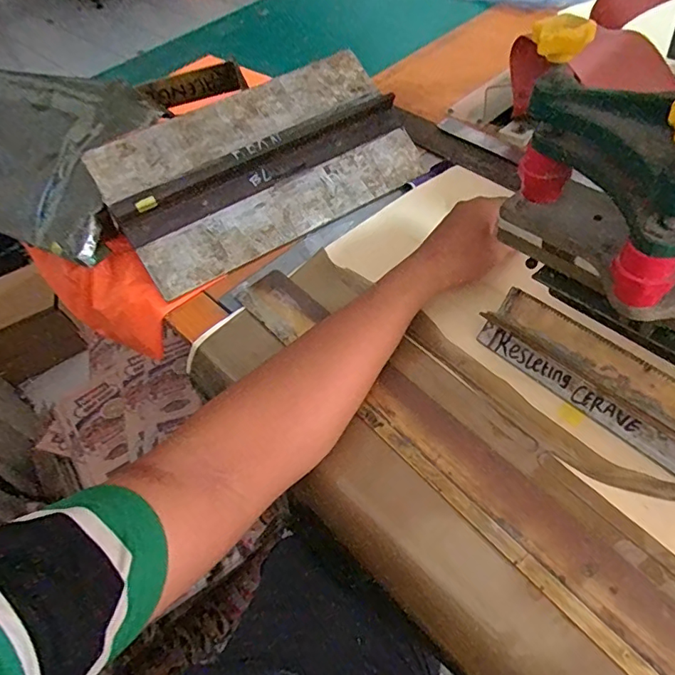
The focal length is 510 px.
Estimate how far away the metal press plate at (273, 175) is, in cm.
61.4
